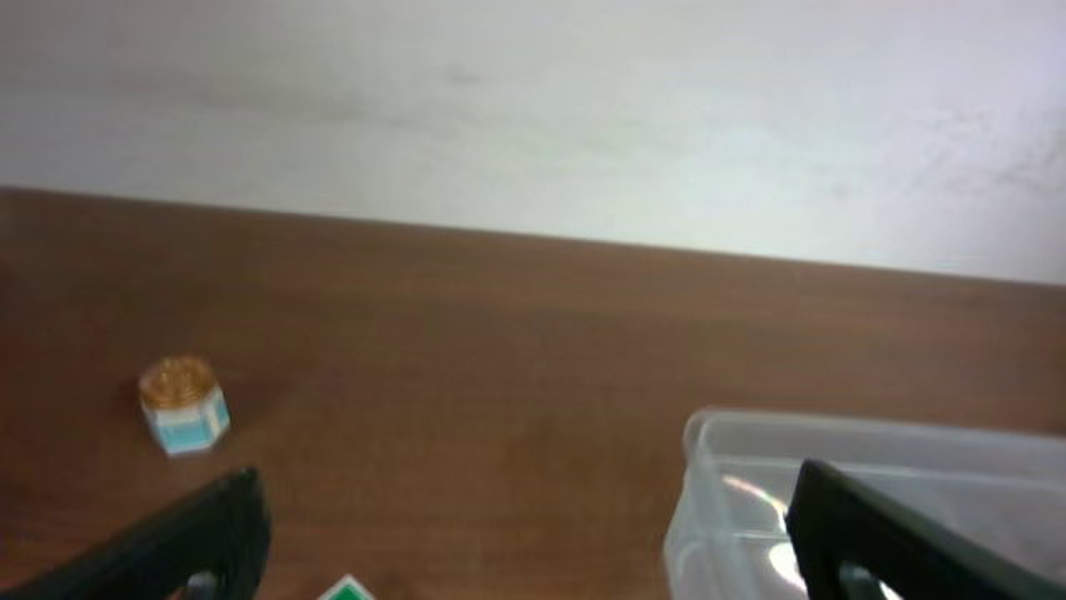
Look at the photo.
Operator: Tell me how long the container seen at (184, 402) is, end to end. I need it in mm. Roughly is fine.
Robot: Approximately 63 millimeters.
